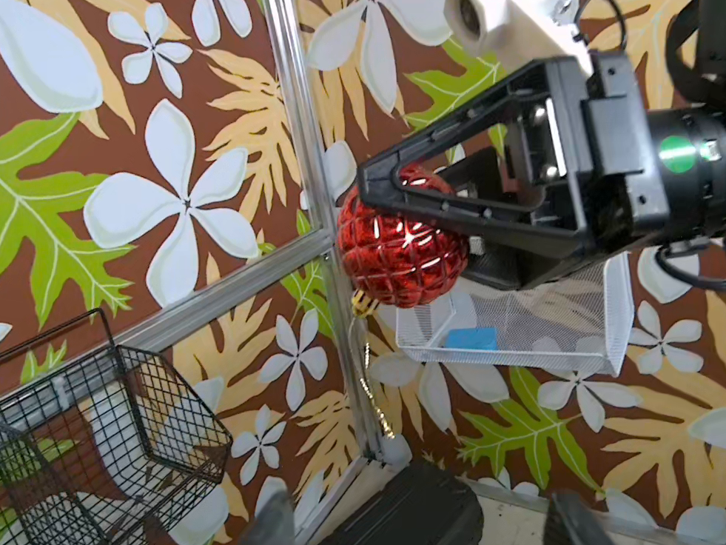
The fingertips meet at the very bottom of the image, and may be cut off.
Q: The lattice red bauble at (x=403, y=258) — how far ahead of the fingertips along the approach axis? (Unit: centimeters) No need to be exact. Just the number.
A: 10
